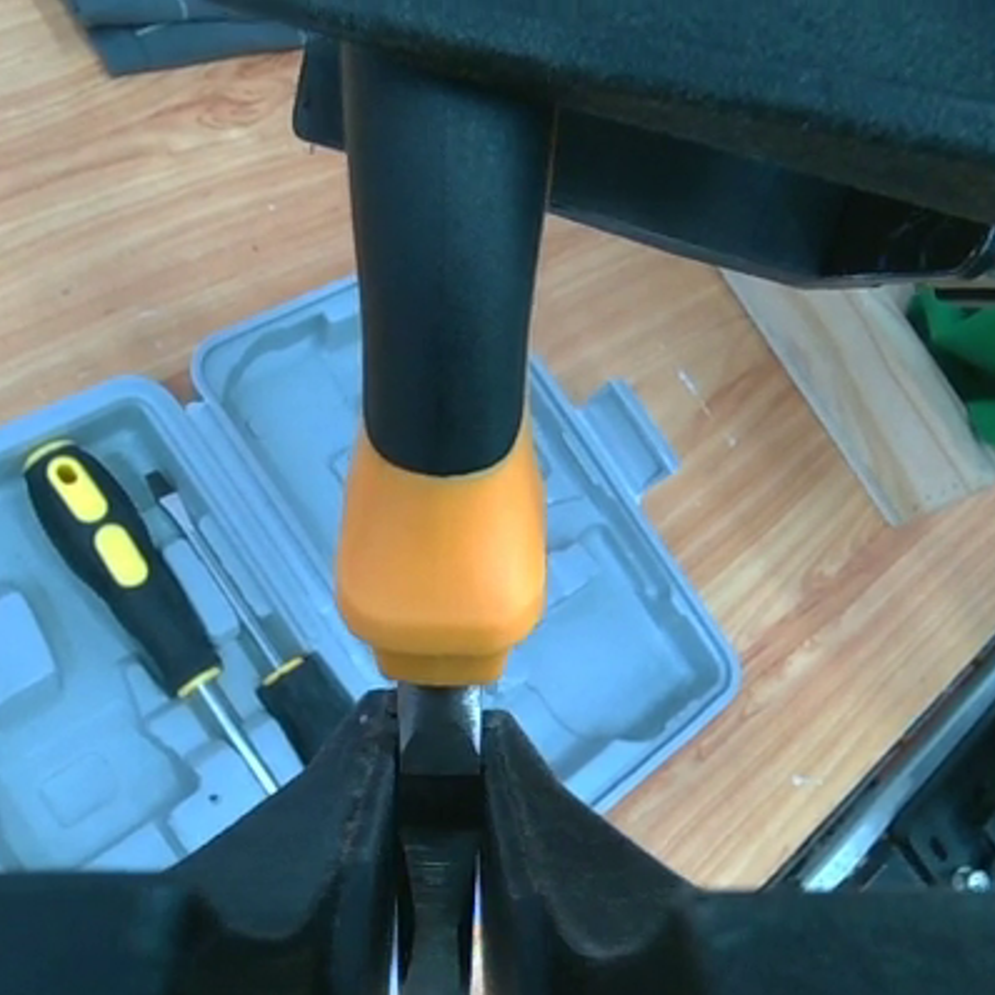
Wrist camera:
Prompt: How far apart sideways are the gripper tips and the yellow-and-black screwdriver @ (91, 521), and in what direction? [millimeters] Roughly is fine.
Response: left: 103

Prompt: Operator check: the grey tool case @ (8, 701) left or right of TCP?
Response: left

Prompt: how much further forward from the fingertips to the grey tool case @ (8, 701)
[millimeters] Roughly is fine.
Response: 68

